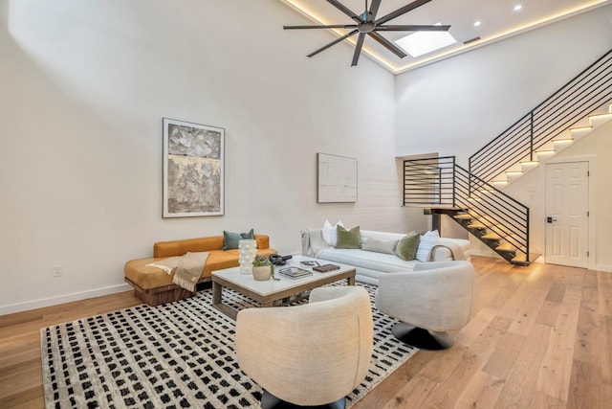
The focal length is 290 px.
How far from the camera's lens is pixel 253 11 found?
5.19 m

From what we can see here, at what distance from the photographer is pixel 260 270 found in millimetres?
2908

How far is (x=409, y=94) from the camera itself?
8414 mm

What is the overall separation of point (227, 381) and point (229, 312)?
1129 mm

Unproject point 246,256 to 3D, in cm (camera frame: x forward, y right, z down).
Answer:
(315, -64, 55)

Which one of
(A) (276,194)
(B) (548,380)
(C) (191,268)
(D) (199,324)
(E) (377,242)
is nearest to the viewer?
(B) (548,380)

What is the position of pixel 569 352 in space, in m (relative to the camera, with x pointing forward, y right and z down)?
(2.47, 2.21, 1.24)

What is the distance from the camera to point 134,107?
3955 mm

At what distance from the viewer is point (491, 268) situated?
538cm

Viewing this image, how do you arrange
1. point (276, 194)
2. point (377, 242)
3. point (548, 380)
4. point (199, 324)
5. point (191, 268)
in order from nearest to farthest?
point (548, 380), point (199, 324), point (191, 268), point (377, 242), point (276, 194)

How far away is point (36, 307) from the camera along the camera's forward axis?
131 inches

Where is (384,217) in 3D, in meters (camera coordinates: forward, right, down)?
(8.33, 2.23, 0.38)

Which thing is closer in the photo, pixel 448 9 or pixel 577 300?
pixel 577 300

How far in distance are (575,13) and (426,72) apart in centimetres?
302

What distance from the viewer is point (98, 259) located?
373 cm

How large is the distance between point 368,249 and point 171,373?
3197 millimetres

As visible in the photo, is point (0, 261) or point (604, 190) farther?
point (604, 190)

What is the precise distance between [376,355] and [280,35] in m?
5.60

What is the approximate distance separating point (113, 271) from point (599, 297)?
20.9 ft

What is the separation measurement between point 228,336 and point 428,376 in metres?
1.68

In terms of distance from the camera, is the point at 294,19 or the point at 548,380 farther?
the point at 294,19

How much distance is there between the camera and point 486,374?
2146 millimetres

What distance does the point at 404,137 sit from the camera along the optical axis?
8.55 metres
